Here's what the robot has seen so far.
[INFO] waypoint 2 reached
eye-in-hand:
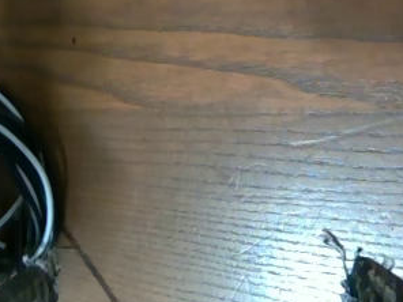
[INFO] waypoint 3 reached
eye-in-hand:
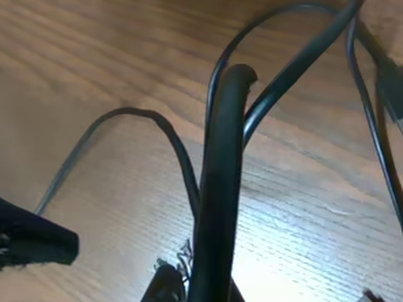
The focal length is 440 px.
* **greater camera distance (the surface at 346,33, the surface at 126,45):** the surface at 126,45
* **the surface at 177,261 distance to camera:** 34.6 cm
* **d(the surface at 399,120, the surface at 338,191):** 5.7 cm
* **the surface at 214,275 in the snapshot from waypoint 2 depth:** 20.3 cm
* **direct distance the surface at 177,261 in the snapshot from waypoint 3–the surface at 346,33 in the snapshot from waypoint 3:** 20.5 cm
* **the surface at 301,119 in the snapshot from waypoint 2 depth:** 17.0 cm
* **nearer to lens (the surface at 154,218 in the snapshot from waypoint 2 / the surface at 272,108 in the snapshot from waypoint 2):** the surface at 272,108 in the snapshot from waypoint 2
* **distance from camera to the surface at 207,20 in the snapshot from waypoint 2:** 18.1 cm
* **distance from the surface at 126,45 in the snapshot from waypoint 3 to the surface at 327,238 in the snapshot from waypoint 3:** 21.0 cm
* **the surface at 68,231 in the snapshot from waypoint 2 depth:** 24.7 cm
